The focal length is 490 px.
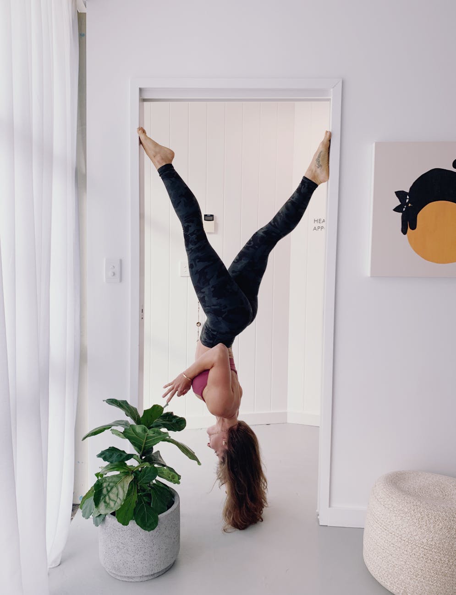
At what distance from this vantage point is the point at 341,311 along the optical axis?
87.9 inches

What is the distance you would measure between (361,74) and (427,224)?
0.72m

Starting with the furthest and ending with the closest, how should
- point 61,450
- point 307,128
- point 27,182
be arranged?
1. point 307,128
2. point 61,450
3. point 27,182

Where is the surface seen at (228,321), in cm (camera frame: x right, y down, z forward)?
(0, 11, 221)

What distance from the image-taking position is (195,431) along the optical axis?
2.71 metres

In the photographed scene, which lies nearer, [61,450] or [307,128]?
[61,450]

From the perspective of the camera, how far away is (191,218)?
2178 mm

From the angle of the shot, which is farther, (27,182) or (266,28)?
(266,28)

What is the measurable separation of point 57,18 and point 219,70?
2.24ft

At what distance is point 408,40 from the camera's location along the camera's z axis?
212 centimetres

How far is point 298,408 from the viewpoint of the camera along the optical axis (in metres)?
2.84

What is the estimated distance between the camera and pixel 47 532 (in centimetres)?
194

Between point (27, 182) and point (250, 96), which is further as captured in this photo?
point (250, 96)

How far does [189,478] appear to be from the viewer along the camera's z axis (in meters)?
2.58

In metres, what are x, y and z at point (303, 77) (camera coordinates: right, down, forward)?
(0.33, -0.97, 2.16)

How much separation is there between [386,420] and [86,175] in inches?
70.8

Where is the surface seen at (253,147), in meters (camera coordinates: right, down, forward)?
(0.13, -0.79, 2.56)

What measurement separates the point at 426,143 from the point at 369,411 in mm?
1221

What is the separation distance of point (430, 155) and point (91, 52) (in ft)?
5.13

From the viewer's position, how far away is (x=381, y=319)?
2.22m

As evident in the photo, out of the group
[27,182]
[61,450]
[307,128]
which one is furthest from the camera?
[307,128]

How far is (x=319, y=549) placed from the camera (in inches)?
82.7

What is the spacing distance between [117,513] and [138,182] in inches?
54.0
